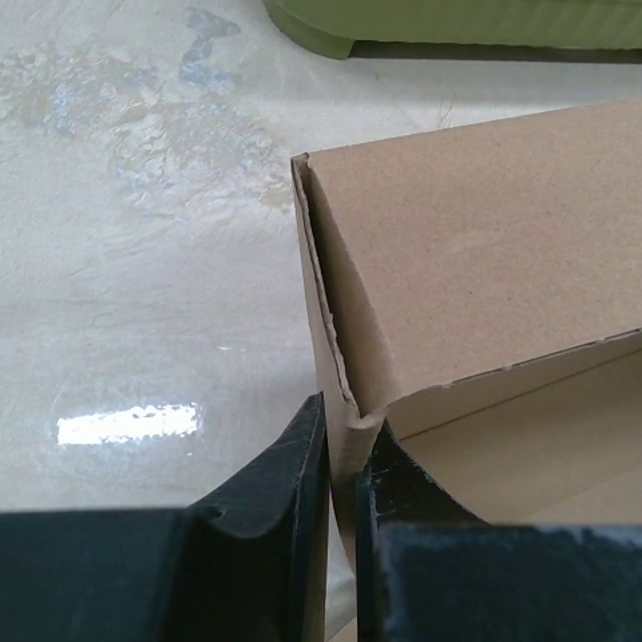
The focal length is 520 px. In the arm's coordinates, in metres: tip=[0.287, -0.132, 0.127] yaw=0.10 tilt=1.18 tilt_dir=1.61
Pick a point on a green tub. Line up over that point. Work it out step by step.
Green tub: pixel (328, 27)
Where the gripper would land: (347, 411)
Gap right in the image ≈ -0.006 m
Gap up in the image ≈ 0.229 m
Image right, in the arm's axes = (cos(yaw), sin(yaw)) = (cos(0.10), sin(0.10)) = (0.995, 0.100)
Image up, in the arm's axes = (-sin(yaw), cos(yaw)) = (-0.100, 0.995)
Move = gap right · image right + gap up · image up = -0.006 · (0.995, 0.100) + 0.229 · (-0.100, 0.995) = (-0.029, 0.227) m
New position = tip + move = (0.287, -0.132) + (-0.029, 0.227) = (0.258, 0.095) m
Distance to move = √((-0.029)² + 0.227²) = 0.229 m
Lined up already (within 0.02 m)? 0.229 ≥ 0.02, so no
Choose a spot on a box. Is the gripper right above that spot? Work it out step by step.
Box: pixel (557, 294)
Where the gripper would land: (347, 411)
Gap right in the image ≈ 0.029 m
Gap up in the image ≈ 0.011 m
Image right, in the arm's axes = (cos(yaw), sin(yaw)) = (cos(0.10), sin(0.10)) = (0.995, 0.100)
Image up, in the arm's axes = (-sin(yaw), cos(yaw)) = (-0.100, 0.995)
Move = gap right · image right + gap up · image up = 0.029 · (0.995, 0.100) + 0.011 · (-0.100, 0.995) = (0.028, 0.014) m
New position = tip + move = (0.287, -0.132) + (0.028, 0.014) = (0.315, -0.118) m
Distance to move = √(0.028² + 0.014²) = 0.031 m
Lined up (within 0.02 m)? 0.031 ≥ 0.02, so no
